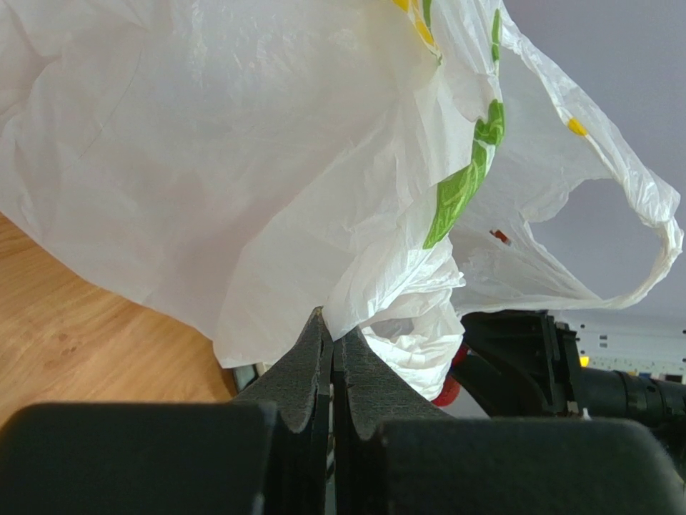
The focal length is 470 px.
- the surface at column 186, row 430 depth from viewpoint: 33 mm
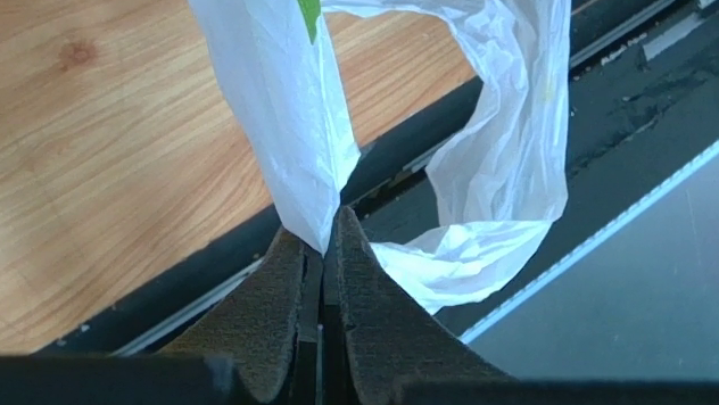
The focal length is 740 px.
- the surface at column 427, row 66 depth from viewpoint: 398 mm
